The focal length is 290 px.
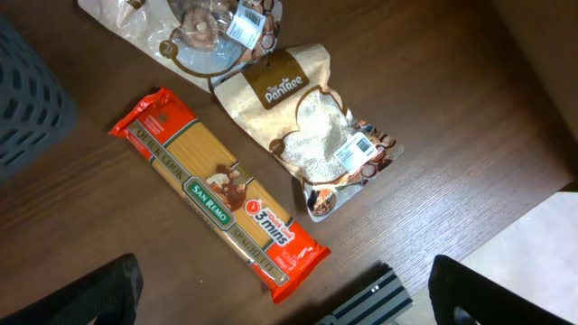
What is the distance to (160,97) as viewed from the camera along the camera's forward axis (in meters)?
0.378

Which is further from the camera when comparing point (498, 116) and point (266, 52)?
point (498, 116)

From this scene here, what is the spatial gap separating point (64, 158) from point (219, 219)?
0.735ft

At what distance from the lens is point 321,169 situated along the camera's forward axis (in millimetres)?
400

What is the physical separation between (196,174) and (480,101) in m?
0.427

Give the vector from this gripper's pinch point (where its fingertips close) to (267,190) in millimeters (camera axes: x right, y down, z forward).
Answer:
(-26, 5, 313)

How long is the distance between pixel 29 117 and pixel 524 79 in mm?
652

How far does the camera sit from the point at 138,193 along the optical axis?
1.287 feet

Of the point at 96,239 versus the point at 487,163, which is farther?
the point at 487,163

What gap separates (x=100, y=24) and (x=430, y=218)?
1.767 feet

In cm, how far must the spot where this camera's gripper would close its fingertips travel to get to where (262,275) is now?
30.6

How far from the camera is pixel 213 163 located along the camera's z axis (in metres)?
0.374

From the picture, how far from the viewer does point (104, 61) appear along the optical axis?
39.4cm

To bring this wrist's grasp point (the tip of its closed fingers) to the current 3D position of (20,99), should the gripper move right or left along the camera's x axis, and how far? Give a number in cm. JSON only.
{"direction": "left", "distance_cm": 25.0}

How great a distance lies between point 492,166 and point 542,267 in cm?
127.4

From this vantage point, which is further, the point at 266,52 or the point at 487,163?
the point at 487,163

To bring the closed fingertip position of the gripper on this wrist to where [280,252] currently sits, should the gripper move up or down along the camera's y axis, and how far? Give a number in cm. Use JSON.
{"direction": "down", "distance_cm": 8.1}

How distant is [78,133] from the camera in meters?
0.388

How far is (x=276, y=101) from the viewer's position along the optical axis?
39.3 centimetres

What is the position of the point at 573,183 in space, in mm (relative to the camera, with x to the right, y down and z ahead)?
(442, 33, 449)

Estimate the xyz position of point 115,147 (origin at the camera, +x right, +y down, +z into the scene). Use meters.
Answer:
(-0.230, -0.020, 0.392)

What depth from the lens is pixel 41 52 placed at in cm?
38.8

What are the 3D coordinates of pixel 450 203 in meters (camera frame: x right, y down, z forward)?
(0.242, 0.061, 0.431)

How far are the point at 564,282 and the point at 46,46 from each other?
6.314 feet

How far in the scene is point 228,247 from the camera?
1.313ft
